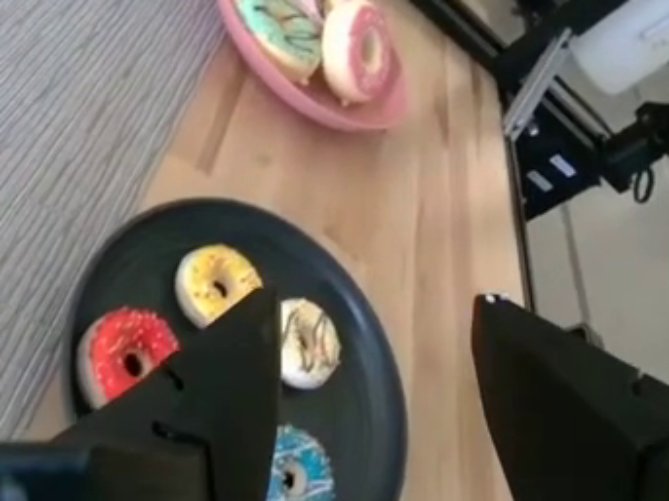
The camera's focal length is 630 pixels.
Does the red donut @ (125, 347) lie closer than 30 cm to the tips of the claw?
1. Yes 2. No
1
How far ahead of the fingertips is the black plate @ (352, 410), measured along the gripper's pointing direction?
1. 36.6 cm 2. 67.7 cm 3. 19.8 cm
3
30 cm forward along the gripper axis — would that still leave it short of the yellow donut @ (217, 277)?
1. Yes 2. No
2
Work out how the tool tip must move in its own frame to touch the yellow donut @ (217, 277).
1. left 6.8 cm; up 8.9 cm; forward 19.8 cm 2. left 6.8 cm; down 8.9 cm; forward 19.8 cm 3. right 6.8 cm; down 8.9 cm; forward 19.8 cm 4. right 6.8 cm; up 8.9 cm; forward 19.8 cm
2
